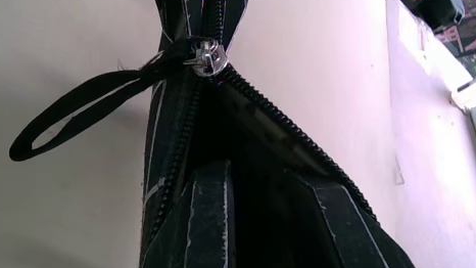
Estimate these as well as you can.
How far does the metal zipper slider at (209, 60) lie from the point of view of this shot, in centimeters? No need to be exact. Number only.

11

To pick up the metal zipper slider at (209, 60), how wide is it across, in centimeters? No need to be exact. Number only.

1

